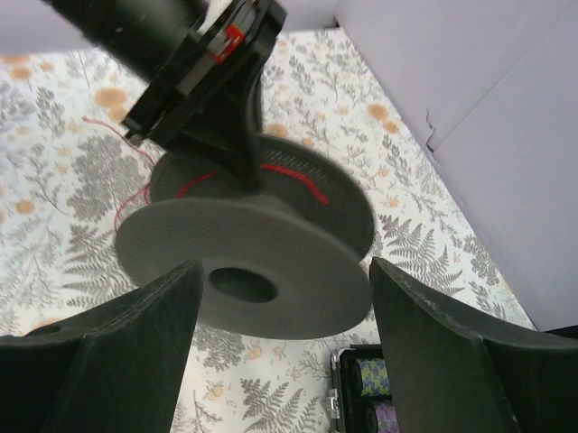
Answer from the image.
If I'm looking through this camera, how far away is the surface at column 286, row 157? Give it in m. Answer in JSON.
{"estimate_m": 0.249}
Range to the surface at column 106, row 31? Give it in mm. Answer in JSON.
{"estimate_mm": 167}
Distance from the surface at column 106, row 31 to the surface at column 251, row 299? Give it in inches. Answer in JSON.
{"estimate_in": 7.7}
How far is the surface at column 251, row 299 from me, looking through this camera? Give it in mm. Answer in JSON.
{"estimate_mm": 275}
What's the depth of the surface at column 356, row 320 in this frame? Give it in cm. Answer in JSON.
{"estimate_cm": 27.4}
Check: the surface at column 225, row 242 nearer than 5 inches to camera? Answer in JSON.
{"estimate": false}
